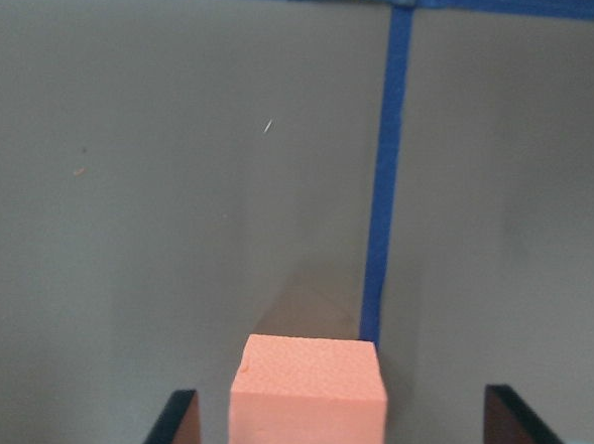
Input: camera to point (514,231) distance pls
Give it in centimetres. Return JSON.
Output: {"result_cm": 21.7}
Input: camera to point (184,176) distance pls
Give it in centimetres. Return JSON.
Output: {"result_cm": 21.5}
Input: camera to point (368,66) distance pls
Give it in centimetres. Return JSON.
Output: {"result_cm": 21.0}
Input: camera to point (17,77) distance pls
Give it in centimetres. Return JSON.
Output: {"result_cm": 21.2}
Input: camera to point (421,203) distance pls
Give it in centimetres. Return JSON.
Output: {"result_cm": 21.6}
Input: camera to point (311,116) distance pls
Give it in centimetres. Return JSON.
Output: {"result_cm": 21.2}
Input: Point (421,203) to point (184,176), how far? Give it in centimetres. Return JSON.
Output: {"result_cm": 11.0}
